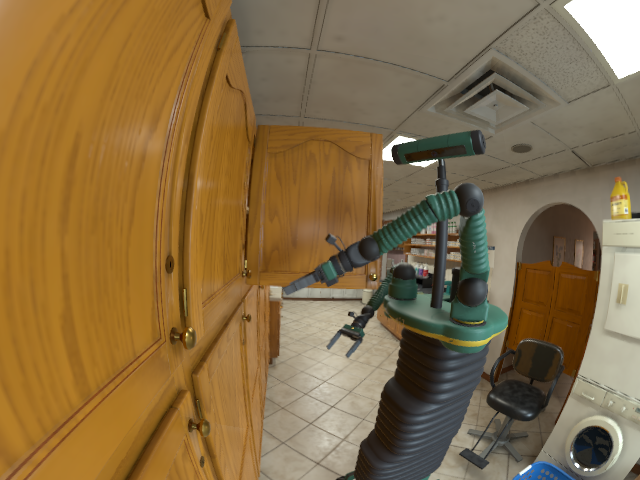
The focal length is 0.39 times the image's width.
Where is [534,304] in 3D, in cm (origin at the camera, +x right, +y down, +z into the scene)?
(218.6, 65.7, 178.2)

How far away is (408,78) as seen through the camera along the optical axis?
881 mm

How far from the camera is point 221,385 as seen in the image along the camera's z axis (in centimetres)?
54.6

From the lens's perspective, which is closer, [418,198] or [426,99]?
[426,99]

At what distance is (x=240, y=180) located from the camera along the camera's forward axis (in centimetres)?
79.2

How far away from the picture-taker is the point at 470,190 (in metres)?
0.533

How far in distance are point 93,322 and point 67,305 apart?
0.036 meters

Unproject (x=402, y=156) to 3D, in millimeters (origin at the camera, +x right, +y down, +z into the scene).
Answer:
(339, -343, 935)

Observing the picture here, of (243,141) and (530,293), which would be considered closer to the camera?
(243,141)

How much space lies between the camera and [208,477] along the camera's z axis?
0.294 metres

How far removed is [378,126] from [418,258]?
3355 millimetres

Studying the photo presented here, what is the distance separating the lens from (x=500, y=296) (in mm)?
2254

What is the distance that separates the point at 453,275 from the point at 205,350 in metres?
0.981

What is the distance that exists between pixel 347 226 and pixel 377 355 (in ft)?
9.318

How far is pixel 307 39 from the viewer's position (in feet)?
2.281

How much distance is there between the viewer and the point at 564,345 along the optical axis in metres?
1.304

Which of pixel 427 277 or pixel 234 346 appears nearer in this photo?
pixel 234 346

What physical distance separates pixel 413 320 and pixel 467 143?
2.145ft

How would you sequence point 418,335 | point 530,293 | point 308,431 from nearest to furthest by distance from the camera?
point 418,335 < point 308,431 < point 530,293

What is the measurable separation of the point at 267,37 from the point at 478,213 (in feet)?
2.998

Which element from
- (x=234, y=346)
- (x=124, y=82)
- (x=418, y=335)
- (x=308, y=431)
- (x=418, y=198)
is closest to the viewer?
(x=124, y=82)

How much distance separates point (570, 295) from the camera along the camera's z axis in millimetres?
1354

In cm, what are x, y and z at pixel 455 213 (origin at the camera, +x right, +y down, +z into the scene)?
(34.8, -6.8, 56.6)
